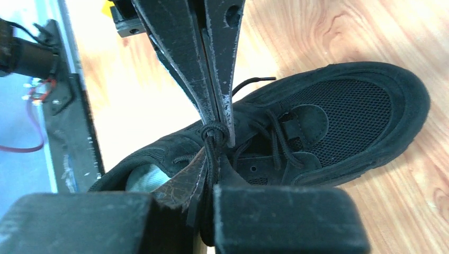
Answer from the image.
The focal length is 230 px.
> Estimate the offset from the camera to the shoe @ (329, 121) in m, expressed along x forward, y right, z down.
(0.147, 0.070, -0.002)
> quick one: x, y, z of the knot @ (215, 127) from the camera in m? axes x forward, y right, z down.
(0.125, -0.004, 0.001)
